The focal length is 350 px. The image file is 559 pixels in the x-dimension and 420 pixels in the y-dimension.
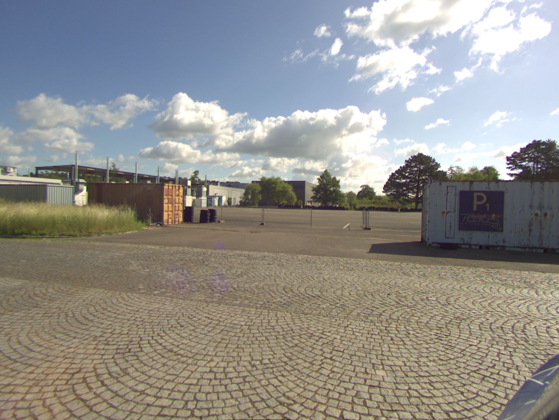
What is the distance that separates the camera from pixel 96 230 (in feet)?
51.0

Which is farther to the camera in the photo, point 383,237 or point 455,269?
point 383,237

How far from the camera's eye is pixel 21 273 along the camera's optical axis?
6.77m

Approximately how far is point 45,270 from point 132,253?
2941mm

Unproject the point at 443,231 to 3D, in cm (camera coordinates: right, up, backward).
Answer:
(641, -81, -1402)

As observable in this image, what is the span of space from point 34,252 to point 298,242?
351 inches

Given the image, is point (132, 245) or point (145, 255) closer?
point (145, 255)

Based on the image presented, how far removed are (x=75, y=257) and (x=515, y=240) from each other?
14840 mm

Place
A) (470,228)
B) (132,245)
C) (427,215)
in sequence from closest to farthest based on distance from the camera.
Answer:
(132,245) → (470,228) → (427,215)

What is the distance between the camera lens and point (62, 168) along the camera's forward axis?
2465 inches

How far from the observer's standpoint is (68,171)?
6074 centimetres

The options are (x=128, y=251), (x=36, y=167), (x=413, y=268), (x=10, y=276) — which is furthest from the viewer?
(x=36, y=167)

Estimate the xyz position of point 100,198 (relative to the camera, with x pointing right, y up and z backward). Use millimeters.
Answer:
(-12067, 744, -22661)

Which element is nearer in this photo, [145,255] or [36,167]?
[145,255]

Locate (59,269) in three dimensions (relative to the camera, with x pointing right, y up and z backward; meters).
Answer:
(-4.77, -1.24, -7.26)

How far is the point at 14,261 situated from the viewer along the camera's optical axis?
26.6 feet

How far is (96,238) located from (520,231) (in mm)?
16481

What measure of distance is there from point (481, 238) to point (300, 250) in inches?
285

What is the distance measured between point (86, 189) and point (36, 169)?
46717 mm

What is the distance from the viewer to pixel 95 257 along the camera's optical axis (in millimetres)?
9019

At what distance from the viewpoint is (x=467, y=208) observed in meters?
13.7

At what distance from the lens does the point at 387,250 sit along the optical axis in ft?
40.2

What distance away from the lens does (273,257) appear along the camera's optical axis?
397 inches
